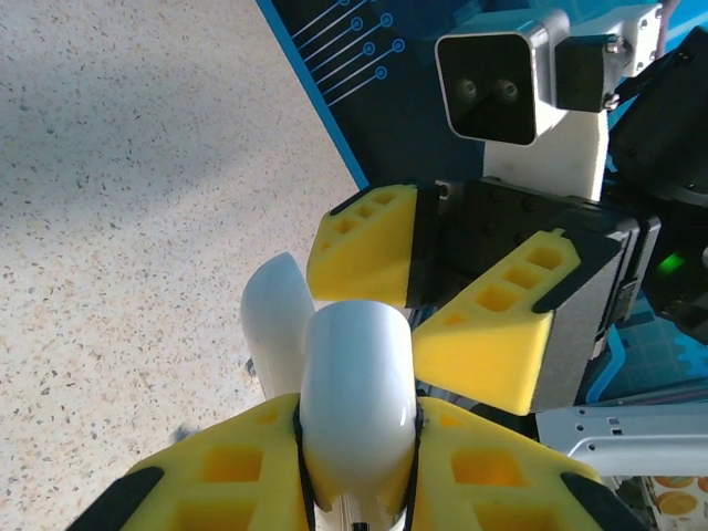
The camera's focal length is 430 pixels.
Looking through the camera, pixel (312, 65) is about 0.647 meters away.
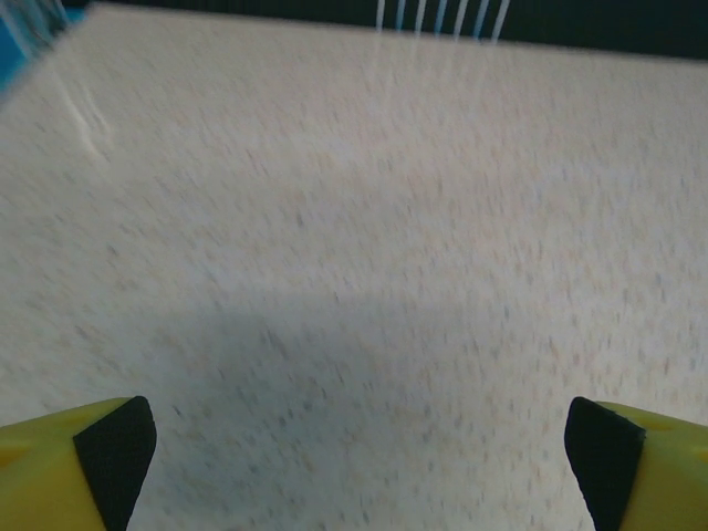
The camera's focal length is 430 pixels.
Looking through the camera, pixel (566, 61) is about 0.393 meters away.
